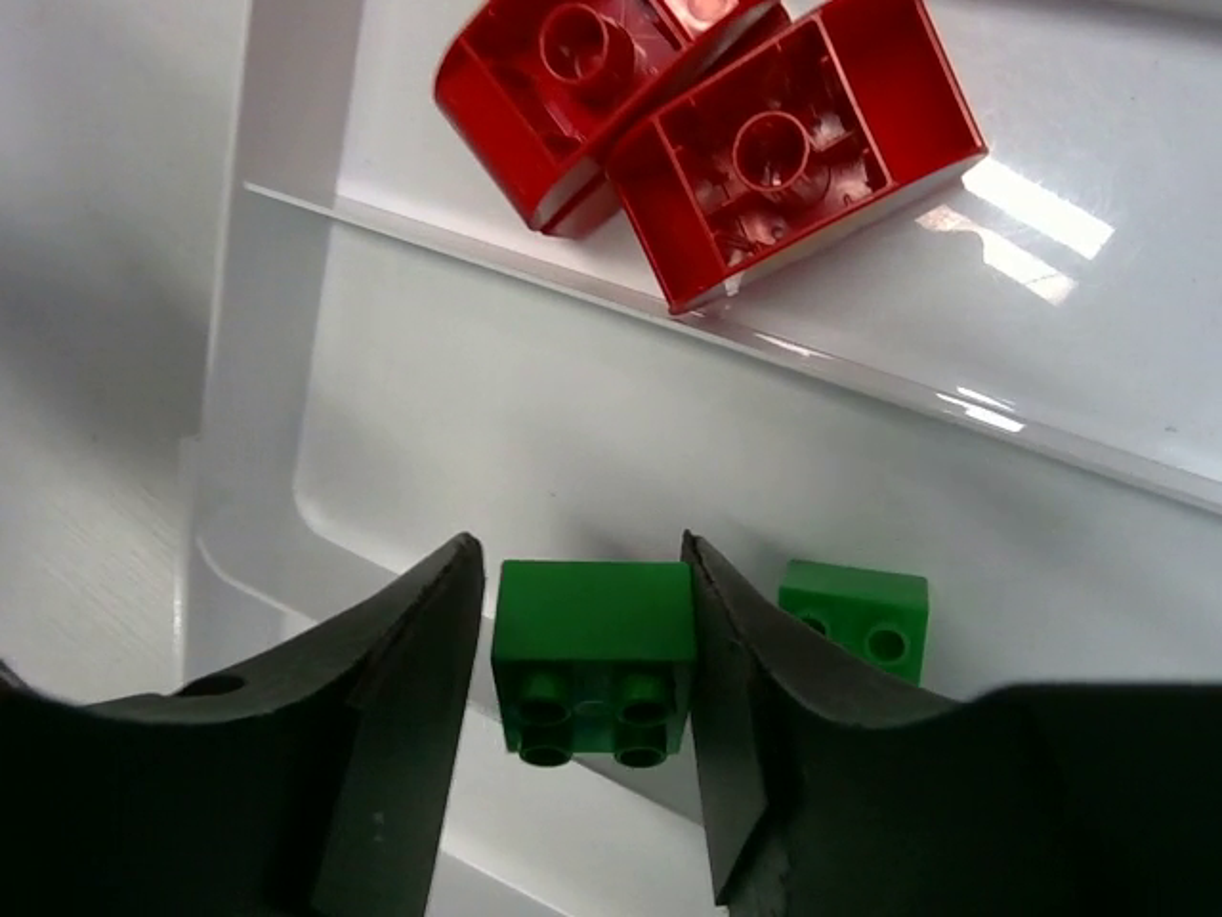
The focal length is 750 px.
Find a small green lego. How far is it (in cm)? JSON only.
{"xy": [592, 639], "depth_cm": 12.2}
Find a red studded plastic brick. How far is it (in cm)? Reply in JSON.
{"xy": [837, 123], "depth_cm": 12.4}
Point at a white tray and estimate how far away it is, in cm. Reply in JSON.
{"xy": [409, 396], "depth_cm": 21.1}
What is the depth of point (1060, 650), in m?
0.16
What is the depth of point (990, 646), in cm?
17.0
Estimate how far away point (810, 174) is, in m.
0.13
